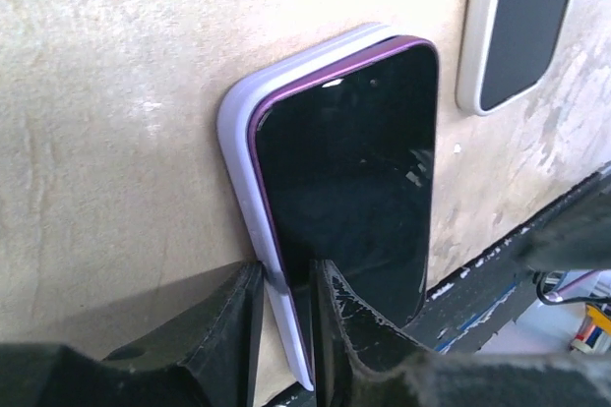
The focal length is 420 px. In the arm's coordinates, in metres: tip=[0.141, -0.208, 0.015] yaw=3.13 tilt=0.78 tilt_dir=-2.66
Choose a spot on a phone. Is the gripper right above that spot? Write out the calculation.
Phone: at (329, 148)
Going straight down, the gripper lands at: (288, 269)
Offset right in the picture ≈ 0.010 m
Offset up in the picture ≈ 0.045 m
Picture right, in the arm's axes = (cos(yaw), sin(yaw)) = (cos(3.13), sin(3.13)) = (-1.000, 0.012)
Picture up, in the arm's axes = (-sin(yaw), cos(yaw)) = (-0.012, -1.000)
Move = offset right · picture right + offset up · picture up = 0.010 · (-1.000, 0.012) + 0.045 · (-0.012, -1.000) = (-0.011, -0.045) m
New position = tip + move = (0.141, -0.208) + (-0.011, -0.045) = (0.130, -0.253) m
Length of the move = √((-0.011)² + (-0.045)²) = 0.046 m
Lined up (within 0.02 m)? 0.046 ≥ 0.02, so no
